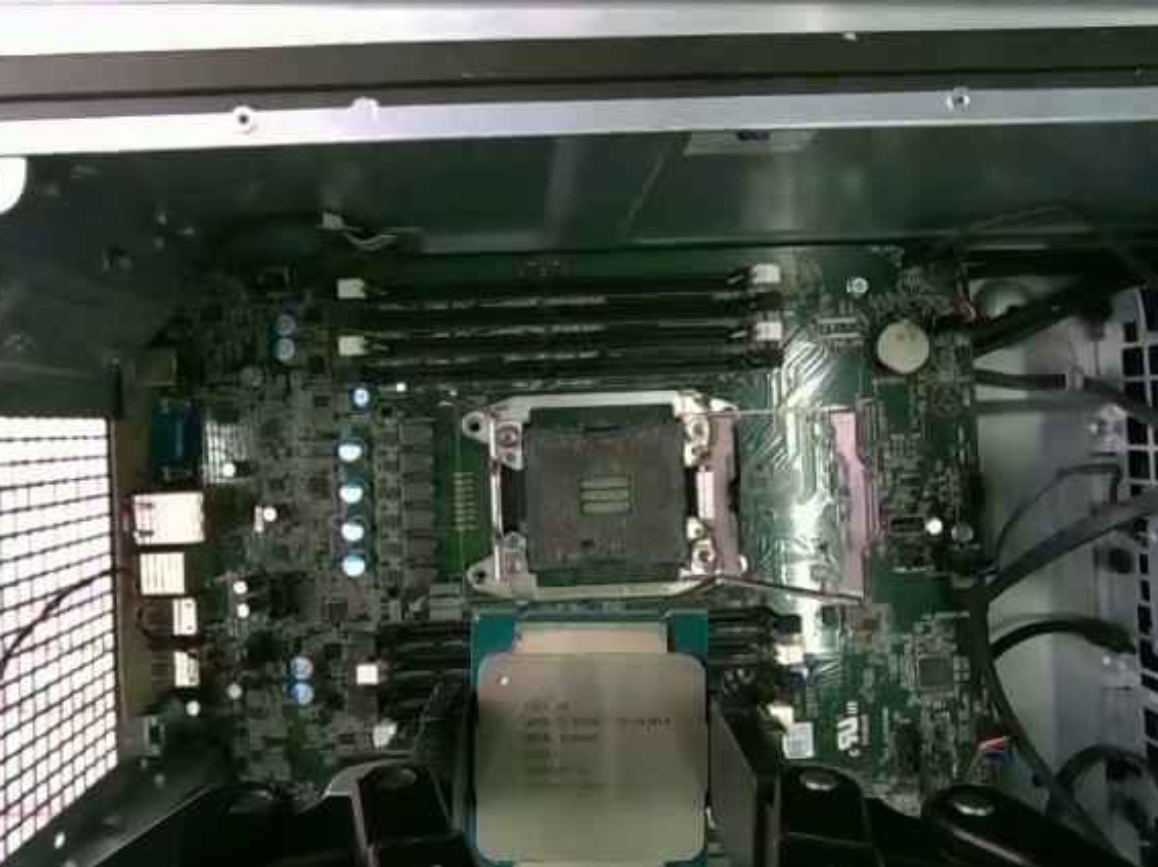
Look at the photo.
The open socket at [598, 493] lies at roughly 30.0cm from the camera.
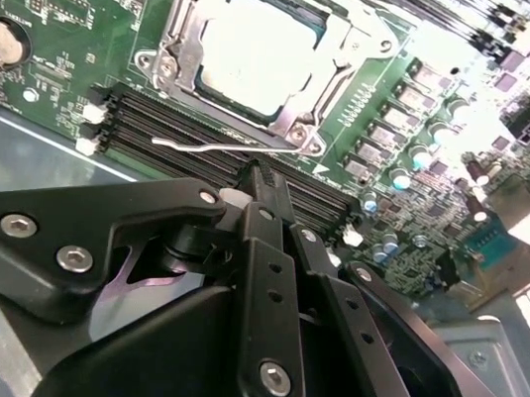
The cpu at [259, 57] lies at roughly 17.1cm from the camera.
